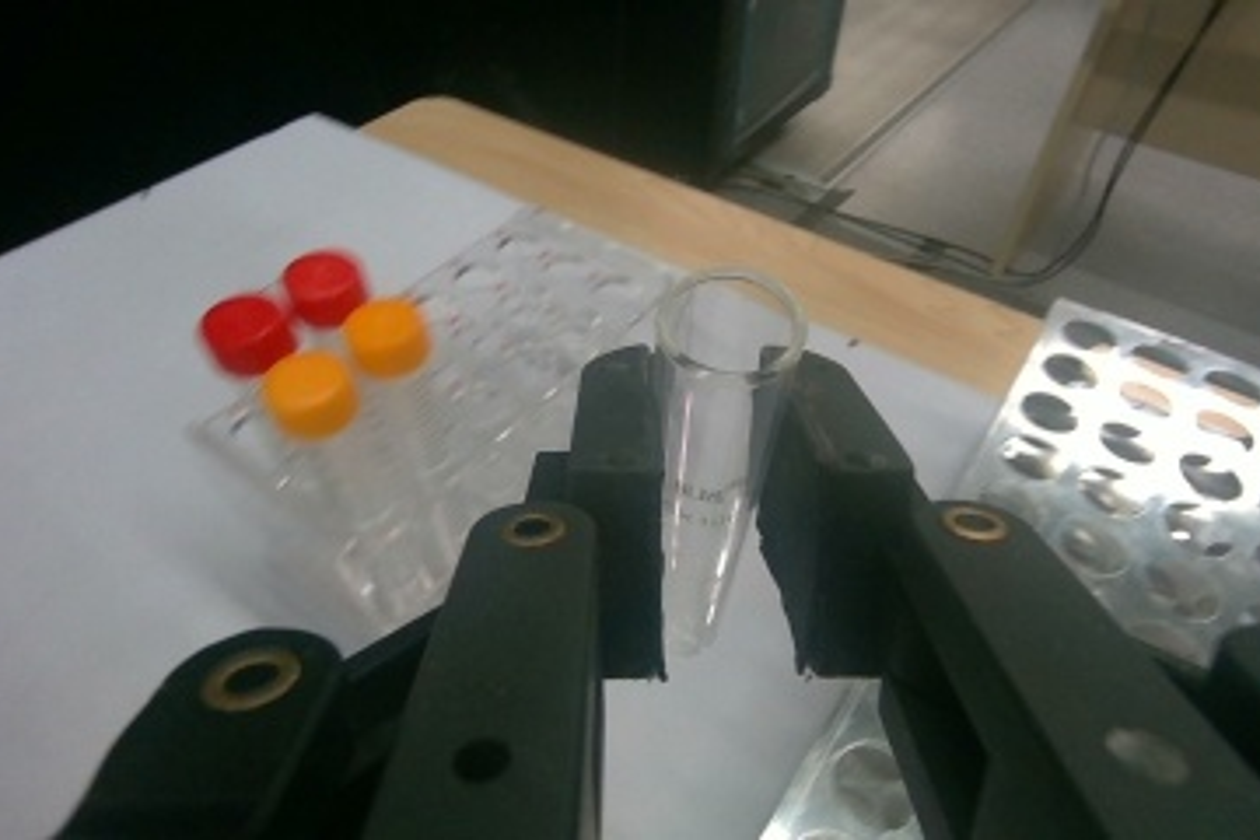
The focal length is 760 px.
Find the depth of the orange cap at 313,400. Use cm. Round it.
About 18 cm.
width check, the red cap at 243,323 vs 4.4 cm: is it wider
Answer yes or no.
No.
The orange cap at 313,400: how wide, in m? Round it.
About 0.02 m.
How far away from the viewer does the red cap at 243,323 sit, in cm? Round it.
About 18 cm.
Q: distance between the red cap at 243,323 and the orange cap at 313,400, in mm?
About 29 mm.
